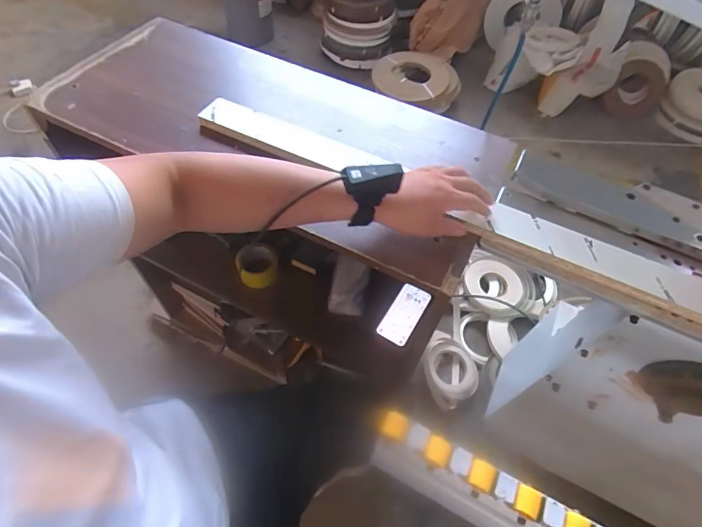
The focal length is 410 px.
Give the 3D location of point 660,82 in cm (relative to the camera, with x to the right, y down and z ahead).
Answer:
(157.2, -91.9, 207.8)

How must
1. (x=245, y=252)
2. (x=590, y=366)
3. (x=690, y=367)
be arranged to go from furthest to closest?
1. (x=245, y=252)
2. (x=590, y=366)
3. (x=690, y=367)

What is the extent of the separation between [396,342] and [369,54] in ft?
5.90

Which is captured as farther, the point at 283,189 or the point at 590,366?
the point at 590,366

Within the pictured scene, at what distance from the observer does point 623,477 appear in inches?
35.62

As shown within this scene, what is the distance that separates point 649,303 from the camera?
55.1 centimetres

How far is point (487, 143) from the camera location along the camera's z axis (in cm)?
71.7

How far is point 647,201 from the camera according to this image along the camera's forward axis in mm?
631

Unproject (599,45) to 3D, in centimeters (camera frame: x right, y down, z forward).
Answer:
(113.9, -100.1, 187.9)

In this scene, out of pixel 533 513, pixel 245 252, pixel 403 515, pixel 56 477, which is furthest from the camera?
pixel 403 515

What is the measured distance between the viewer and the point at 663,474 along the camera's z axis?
842 mm

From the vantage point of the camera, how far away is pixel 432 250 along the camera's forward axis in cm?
59.7

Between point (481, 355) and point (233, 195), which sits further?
point (481, 355)

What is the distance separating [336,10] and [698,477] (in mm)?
2293

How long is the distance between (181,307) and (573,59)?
2.05 metres

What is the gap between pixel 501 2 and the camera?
6.957ft

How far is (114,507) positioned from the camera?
0.29 metres

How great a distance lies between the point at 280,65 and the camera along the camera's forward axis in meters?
0.80

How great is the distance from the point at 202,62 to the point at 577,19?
2172 millimetres

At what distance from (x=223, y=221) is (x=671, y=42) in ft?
8.91

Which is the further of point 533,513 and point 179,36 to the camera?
point 179,36

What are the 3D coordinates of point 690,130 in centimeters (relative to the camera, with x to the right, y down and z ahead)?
(174.7, -68.2, 210.5)

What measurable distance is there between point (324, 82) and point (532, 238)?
48.7 centimetres
